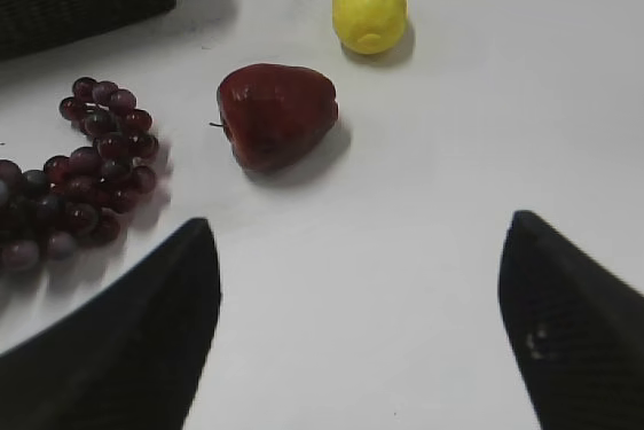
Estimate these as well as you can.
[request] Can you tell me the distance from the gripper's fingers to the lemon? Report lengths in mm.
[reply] 334 millimetres
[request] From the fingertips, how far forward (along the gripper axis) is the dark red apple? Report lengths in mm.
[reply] 234 millimetres
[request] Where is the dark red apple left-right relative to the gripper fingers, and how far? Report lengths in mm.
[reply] 51 millimetres left
